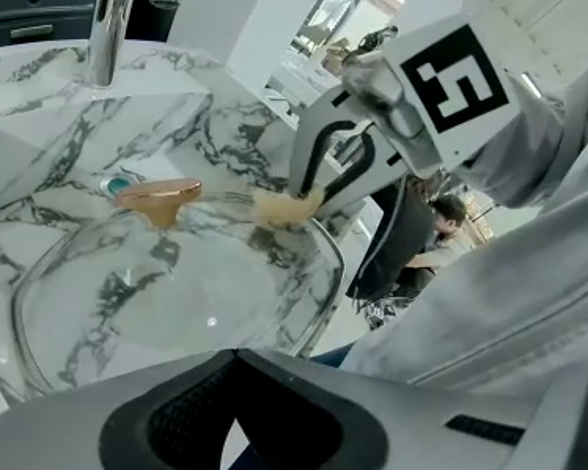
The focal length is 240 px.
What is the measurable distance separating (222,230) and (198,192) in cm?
19.5

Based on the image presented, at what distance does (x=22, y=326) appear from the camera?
133 millimetres

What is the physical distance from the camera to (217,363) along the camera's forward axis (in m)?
0.090

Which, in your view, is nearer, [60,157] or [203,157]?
[60,157]

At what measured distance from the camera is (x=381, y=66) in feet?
0.465

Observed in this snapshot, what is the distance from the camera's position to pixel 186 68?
0.356 metres

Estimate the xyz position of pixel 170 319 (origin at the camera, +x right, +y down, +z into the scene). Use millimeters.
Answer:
(-142, 103, 246)

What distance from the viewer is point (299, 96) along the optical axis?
27.31 inches

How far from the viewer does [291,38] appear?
542 mm

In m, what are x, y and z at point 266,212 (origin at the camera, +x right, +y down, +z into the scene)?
(-0.023, -0.019, 0.202)

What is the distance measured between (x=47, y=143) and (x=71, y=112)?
0.167 feet

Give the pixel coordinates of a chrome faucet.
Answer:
(113, 8)

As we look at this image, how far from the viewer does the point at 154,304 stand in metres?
0.244

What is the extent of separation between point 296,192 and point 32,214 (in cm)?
33.6

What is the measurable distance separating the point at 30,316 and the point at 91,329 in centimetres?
7.2

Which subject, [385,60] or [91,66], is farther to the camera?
[91,66]

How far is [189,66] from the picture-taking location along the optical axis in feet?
1.175
